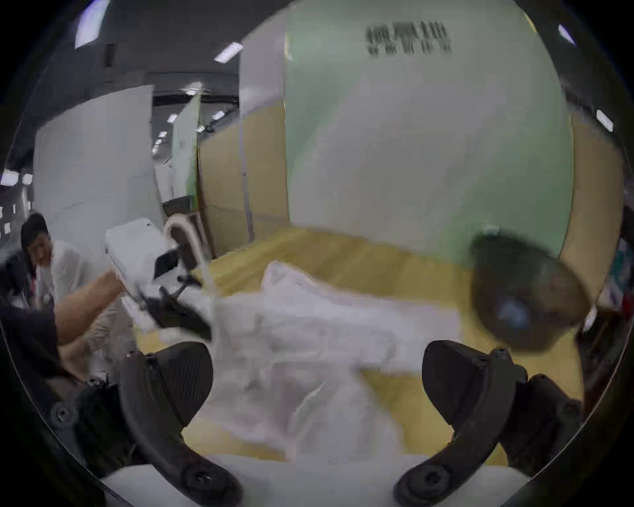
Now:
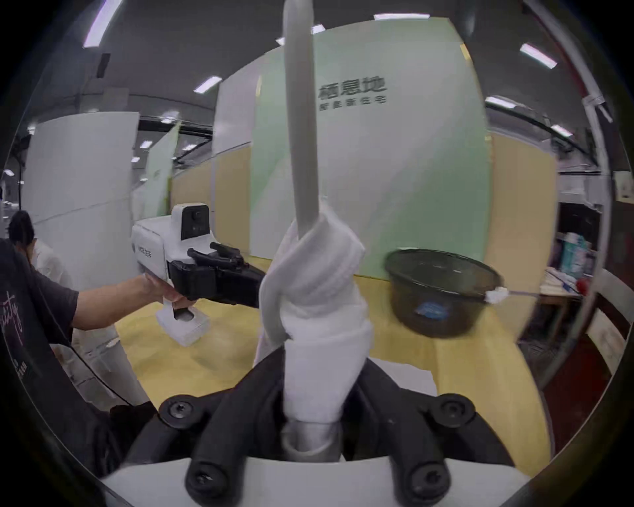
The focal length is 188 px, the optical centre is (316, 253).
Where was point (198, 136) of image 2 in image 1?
[225, 102]
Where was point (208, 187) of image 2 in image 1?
[237, 152]
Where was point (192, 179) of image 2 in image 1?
[216, 145]
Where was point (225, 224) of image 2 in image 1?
[259, 190]
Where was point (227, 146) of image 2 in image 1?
[255, 105]
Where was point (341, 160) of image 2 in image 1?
[404, 113]
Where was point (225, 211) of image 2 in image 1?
[257, 177]
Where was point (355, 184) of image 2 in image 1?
[423, 145]
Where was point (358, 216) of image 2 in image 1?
[427, 185]
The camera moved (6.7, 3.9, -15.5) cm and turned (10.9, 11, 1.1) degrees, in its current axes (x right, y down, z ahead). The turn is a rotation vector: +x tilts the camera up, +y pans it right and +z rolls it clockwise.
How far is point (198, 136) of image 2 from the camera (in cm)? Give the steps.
In image 1: (225, 102)
Lens distortion: too large to triangulate
Depth by eye ≈ 413.0 cm
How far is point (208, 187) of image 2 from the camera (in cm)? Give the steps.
In image 1: (237, 152)
Lens distortion: too large to triangulate
Depth by eye ≈ 117.4 cm
